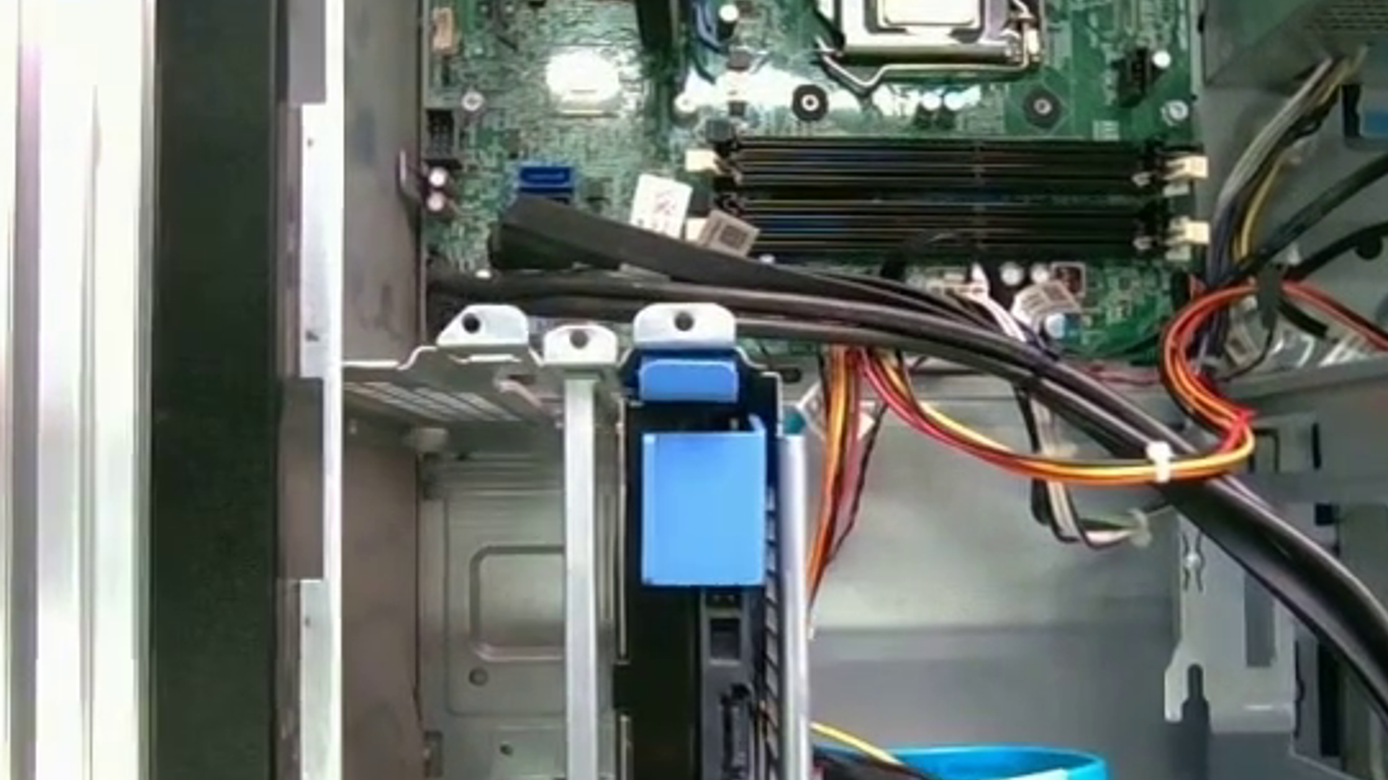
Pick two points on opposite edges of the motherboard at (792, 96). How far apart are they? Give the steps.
Actual size: about 24.4 cm
Opposite edges: (427, 96), (1191, 96)
Apparent size = 1191 - 427 = 764 px
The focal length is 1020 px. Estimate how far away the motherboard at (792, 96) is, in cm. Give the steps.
Depth = focal length * actual size / apparent size = 1020 * 24.4 / 764 = 32.6 cm
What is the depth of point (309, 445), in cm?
16.1
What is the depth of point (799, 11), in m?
0.320
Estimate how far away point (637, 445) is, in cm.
17.7
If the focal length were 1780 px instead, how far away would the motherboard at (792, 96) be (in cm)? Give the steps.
Depth = focal length * actual size / apparent size = 1780 * 24.4 / 764 = 56.8 cm
